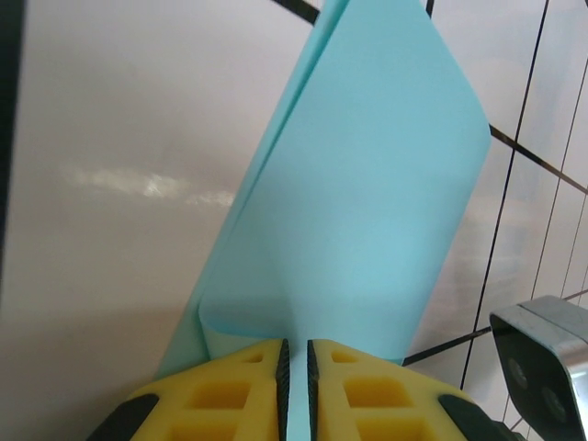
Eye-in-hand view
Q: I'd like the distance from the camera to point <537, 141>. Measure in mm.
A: 203 mm.
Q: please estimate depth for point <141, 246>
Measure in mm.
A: Somewhere near 66 mm.
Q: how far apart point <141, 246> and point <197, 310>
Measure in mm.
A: 19 mm or so.
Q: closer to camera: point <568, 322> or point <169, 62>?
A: Point <169, 62> is nearer.
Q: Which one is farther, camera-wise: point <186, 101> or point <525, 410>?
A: Point <525, 410> is farther.
